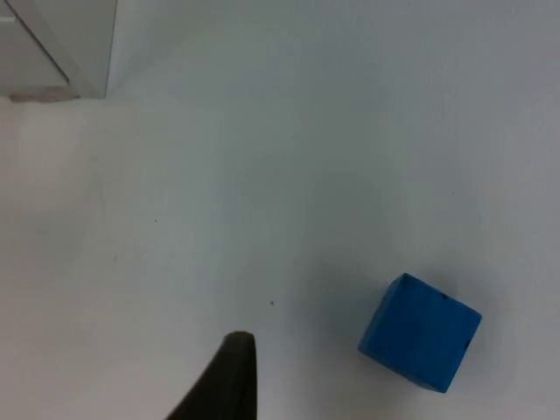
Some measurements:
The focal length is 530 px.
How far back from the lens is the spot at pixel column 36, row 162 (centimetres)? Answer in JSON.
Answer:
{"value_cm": 39.4}
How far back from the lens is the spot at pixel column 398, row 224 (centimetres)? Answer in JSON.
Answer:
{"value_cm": 37.2}
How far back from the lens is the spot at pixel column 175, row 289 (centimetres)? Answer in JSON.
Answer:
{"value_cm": 36.5}
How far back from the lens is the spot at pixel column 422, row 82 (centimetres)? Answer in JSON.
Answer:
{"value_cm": 40.1}
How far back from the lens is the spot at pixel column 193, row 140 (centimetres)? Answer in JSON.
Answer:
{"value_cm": 39.4}
